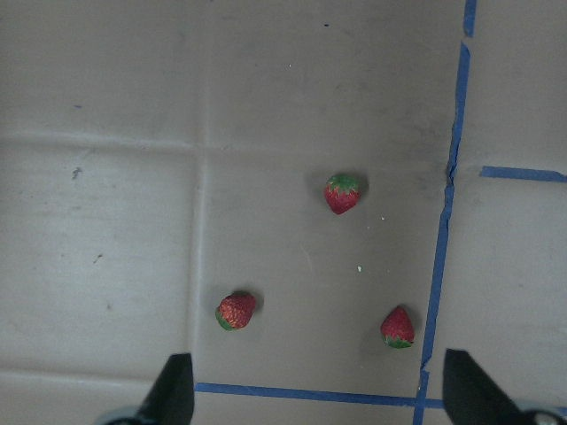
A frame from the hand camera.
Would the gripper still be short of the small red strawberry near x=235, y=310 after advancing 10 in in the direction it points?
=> nope
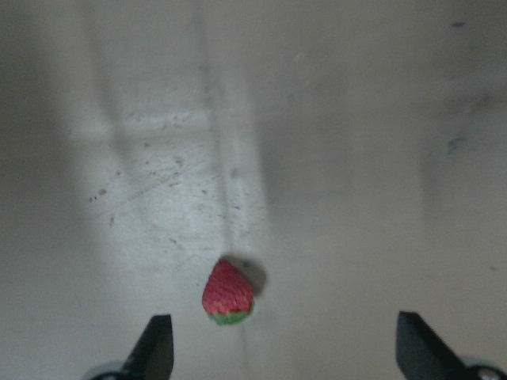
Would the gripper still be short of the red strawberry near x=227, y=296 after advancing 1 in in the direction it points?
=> yep
